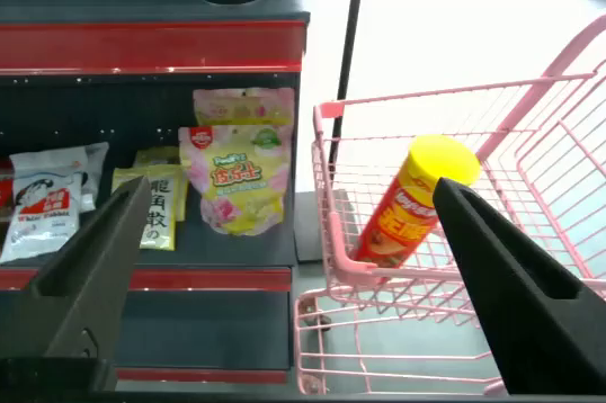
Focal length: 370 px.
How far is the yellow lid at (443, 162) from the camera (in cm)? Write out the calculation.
Physical size ≈ 6.6 cm
Edge pixels: (409, 162), (479, 162)
Size in the image = 479 - 409 = 70 px
Depth = focal length × physical size / size in the image = 370 × 6.6 / 70 = 34.9 cm
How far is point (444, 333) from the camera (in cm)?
106.2
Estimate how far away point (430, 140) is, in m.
0.364
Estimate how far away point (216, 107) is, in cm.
63.4
